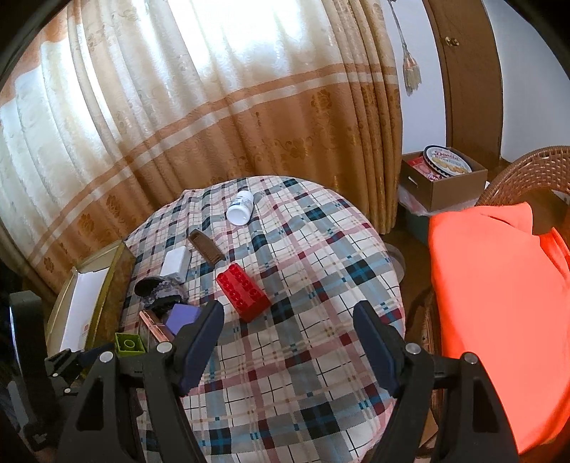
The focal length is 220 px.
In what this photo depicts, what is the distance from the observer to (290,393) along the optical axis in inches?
5.28

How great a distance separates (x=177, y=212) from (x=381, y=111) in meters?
0.686

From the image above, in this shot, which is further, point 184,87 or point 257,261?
point 184,87

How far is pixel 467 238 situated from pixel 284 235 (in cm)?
32.3

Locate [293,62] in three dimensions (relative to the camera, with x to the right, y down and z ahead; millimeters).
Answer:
(17, -559, 496)

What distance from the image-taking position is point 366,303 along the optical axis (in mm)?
103

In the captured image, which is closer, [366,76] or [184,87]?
[184,87]

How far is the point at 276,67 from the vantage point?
19.19 inches

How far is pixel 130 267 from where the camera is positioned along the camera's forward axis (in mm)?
326

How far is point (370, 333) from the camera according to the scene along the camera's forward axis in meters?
0.086

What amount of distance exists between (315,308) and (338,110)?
661mm

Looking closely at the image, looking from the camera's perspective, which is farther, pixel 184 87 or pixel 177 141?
pixel 177 141

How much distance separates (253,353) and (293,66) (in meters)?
0.719

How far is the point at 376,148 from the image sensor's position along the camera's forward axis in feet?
2.176

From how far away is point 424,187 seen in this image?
0.703 m

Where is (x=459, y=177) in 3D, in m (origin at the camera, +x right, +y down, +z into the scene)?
(0.656, -0.260, 0.616)

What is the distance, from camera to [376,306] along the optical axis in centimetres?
16.4

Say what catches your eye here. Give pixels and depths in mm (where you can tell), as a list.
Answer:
- orange cloth (498,320)
- cookie tin (446,164): 709 mm
- red brick (243,290): 207 mm
- plaid table (320,348): 154 mm
